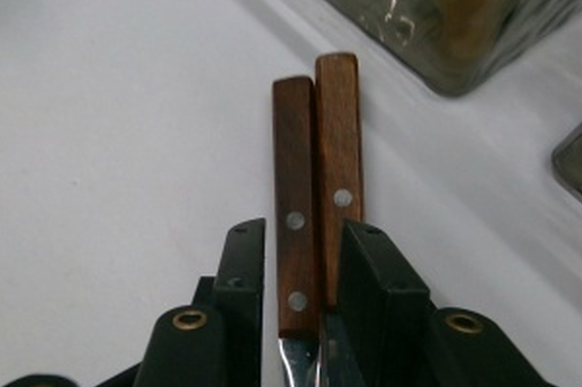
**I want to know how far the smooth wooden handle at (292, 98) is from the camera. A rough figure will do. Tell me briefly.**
The camera is 16 centimeters from the smooth wooden handle at (292, 98).

